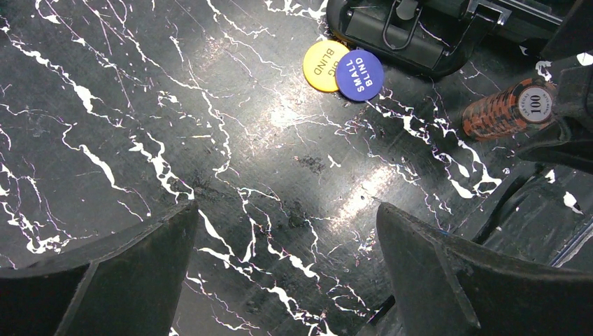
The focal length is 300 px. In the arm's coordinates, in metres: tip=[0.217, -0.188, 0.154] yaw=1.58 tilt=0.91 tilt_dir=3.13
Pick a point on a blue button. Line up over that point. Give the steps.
Blue button: pixel (359, 71)
Where the gripper would land: (284, 194)
Offset right in the image ≈ 0.069 m
Offset up in the image ≈ 0.114 m
Image right, in the arm's axes = (cos(yaw), sin(yaw)) = (cos(1.58), sin(1.58)) = (-0.009, 1.000)
Image up, in the arm's axes = (-sin(yaw), cos(yaw)) = (-1.000, -0.009)
Move = offset right * image right + offset up * image up = 0.069 * (-0.009, 1.000) + 0.114 * (-1.000, -0.009) = (-0.115, 0.068) m
New position = tip + move = (0.217, -0.188) + (-0.115, 0.068) = (0.102, -0.120) m
Distance to move = sqrt((-0.115)^2 + 0.068^2) = 0.134 m
Lined up before moving (within 0.02 m)? 0.134 >= 0.02, so no
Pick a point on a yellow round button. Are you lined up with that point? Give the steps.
Yellow round button: pixel (326, 52)
Where the gripper would land: (284, 194)
Offset right in the image ≈ 0.039 m
Offset up in the image ≈ 0.134 m
Image right, in the arm's axes = (cos(yaw), sin(yaw)) = (cos(1.58), sin(1.58)) = (-0.009, 1.000)
Image up, in the arm's axes = (-sin(yaw), cos(yaw)) = (-1.000, -0.009)
Move = offset right * image right + offset up * image up = 0.039 * (-0.009, 1.000) + 0.134 * (-1.000, -0.009) = (-0.134, 0.038) m
New position = tip + move = (0.217, -0.188) + (-0.134, 0.038) = (0.083, -0.150) m
Distance to move = sqrt((-0.134)^2 + 0.038^2) = 0.139 m
Lined up (within 0.02 m)? 0.139 >= 0.02, so no
